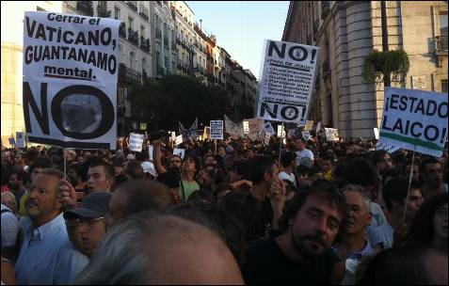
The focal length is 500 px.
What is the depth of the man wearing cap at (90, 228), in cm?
284.8
